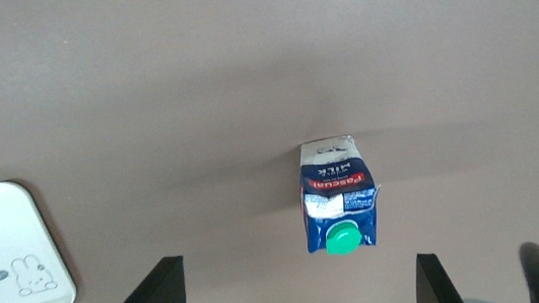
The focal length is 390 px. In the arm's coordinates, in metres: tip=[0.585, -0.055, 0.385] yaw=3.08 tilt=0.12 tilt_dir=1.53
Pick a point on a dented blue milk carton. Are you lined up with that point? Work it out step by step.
Dented blue milk carton: at (338, 186)
Spot straight below the gripper: (314, 95)
Gap right in the picture ≈ 0.025 m
Gap up in the picture ≈ -0.057 m
Picture right, in the arm's axes = (cos(yaw), sin(yaw)) = (cos(3.08), sin(3.08)) = (-0.998, 0.062)
Picture up, in the arm's axes = (-sin(yaw), cos(yaw)) = (-0.062, -0.998)
Move = gap right · picture right + gap up · picture up = 0.025 · (-0.998, 0.062) + (-0.057) · (-0.062, -0.998) = (-0.021, 0.058) m
Target = tip + move = (0.585, -0.055) + (-0.021, 0.058) = (0.564, 0.003) m
Distance to move = √((-0.021)² + 0.058²) = 0.062 m
Lined up (within 0.02 m)? 0.062 ≥ 0.02, so no
